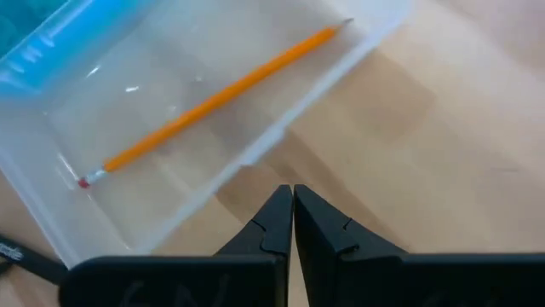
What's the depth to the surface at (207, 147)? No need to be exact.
It's 17 centimeters away.
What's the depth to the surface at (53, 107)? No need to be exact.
It's 19 centimeters away.
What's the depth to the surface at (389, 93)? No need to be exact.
It's 16 centimeters away.
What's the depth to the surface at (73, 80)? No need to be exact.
It's 19 centimeters away.
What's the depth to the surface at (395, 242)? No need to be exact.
It's 15 centimeters away.
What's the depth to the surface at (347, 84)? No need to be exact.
It's 17 centimeters away.
